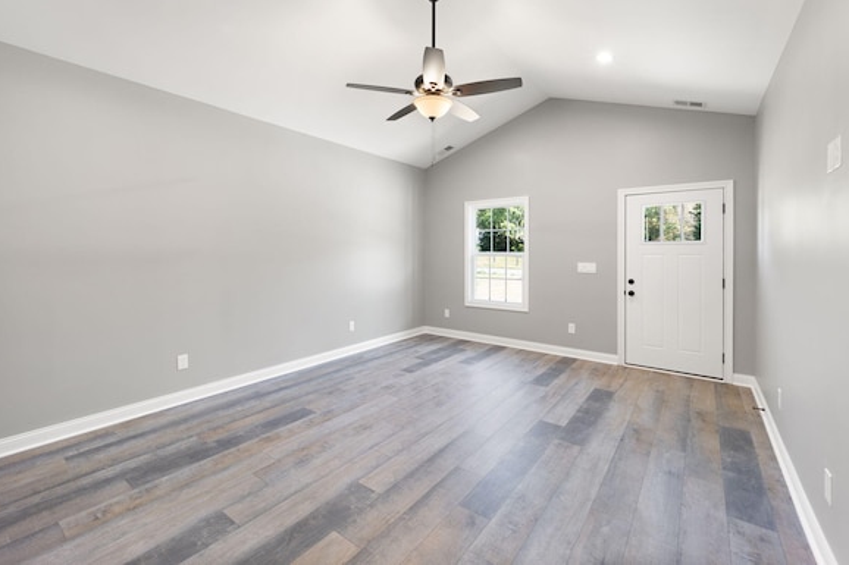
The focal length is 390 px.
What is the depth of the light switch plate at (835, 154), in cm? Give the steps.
Opposite edges: (835, 136), (834, 170)
Actual size: about 14.3 cm
Size in pixels = sqrt((835 - 834)^2 + (170 - 136)^2) = 34 px
Depth = focal length * actual size / size in pixels = 390 * 14.3 / 34 = 164.0 cm
